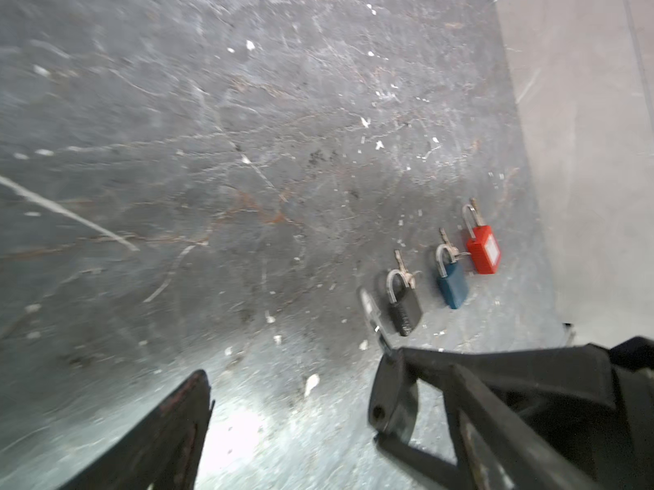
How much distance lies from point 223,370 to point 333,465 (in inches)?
3.98

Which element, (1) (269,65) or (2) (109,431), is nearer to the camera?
(2) (109,431)

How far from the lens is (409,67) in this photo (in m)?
0.31

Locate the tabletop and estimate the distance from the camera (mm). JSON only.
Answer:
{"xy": [151, 170], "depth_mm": 140}

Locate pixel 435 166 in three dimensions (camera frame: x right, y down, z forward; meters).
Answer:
(0.129, -0.088, 0.320)

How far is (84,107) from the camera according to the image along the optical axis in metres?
0.13

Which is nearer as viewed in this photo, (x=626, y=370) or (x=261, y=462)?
(x=626, y=370)

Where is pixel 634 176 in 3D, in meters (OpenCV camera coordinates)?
(0.577, -0.121, 0.502)

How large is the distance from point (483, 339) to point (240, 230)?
0.33 m

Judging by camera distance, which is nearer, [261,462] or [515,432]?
[515,432]

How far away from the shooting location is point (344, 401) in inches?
7.86

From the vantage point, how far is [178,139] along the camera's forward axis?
149 millimetres

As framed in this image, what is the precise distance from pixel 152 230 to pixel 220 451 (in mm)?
112

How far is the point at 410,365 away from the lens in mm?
126

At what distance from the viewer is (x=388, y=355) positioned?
0.425 ft

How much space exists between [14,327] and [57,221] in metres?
0.04

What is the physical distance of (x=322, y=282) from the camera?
199 mm

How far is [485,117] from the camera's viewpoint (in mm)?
444
